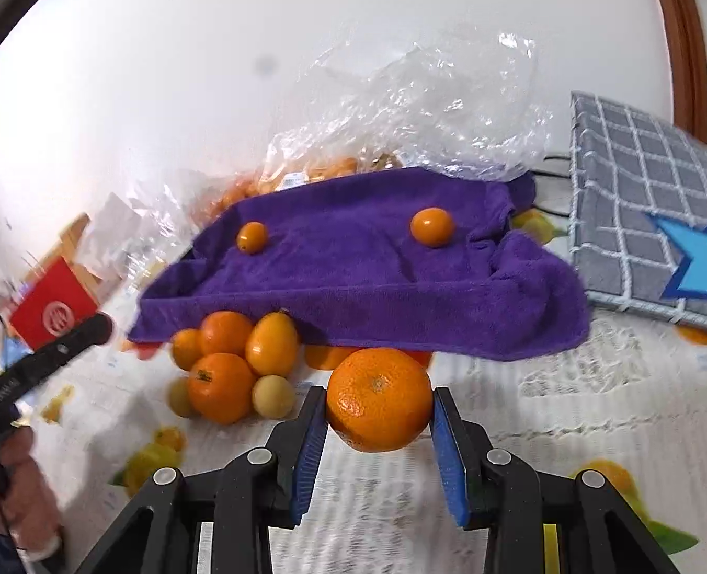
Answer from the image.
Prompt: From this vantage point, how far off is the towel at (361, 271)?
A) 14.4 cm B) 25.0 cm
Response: B

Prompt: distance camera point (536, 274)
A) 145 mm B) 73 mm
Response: A

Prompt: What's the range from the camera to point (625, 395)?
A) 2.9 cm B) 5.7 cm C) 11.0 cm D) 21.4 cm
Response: C

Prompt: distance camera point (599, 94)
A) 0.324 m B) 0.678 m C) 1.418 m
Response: A

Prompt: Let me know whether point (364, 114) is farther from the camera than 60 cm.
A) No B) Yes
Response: A

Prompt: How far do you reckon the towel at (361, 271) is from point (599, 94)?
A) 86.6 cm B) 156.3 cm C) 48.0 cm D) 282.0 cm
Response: C

